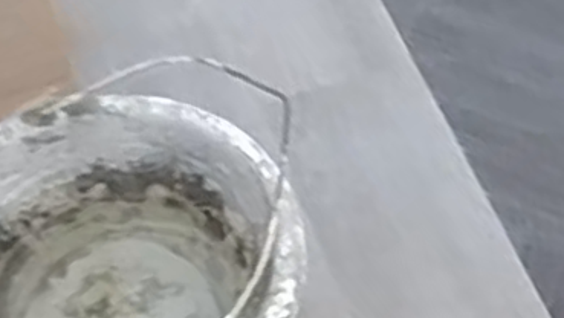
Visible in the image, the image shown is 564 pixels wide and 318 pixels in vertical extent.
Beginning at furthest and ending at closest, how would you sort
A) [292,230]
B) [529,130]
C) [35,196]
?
[529,130] > [35,196] > [292,230]

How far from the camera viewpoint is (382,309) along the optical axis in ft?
2.43

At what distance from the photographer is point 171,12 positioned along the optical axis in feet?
2.97

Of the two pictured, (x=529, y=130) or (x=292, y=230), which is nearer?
(x=292, y=230)

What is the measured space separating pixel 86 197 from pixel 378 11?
36.7 centimetres

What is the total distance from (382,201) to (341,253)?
0.07 m

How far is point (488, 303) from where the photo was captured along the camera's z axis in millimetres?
754

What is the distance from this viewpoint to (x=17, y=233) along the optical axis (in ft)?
2.21

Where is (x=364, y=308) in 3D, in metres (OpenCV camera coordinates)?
(0.067, 0.121, 0.740)

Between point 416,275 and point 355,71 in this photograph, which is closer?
point 416,275

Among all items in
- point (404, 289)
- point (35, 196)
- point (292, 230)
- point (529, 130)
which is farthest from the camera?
point (529, 130)

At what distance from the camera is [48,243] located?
714 mm

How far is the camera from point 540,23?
0.92 m

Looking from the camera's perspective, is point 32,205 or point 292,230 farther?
point 32,205

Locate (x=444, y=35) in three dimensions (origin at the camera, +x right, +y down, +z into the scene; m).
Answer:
(0.158, -0.120, 0.901)

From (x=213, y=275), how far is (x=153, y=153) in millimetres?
113

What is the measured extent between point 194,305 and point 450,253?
22.3 centimetres

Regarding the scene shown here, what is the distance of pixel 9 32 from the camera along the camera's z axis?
0.90 m

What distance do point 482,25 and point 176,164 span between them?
390 millimetres

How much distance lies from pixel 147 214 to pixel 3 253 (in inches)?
4.55

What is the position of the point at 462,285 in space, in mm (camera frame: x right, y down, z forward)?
(150, 105, 761)

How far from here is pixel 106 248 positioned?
0.74 metres

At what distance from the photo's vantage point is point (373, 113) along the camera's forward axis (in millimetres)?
846
